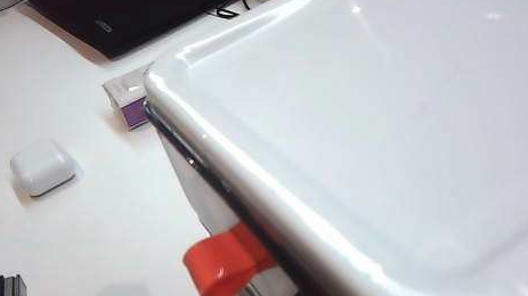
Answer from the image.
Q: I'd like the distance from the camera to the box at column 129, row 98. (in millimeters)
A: ~439 millimeters
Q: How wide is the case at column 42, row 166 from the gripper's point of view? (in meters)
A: ~0.046 meters
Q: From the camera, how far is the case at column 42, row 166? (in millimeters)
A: ~403 millimeters
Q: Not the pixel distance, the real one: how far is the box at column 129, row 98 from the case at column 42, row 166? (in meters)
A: ~0.091 meters
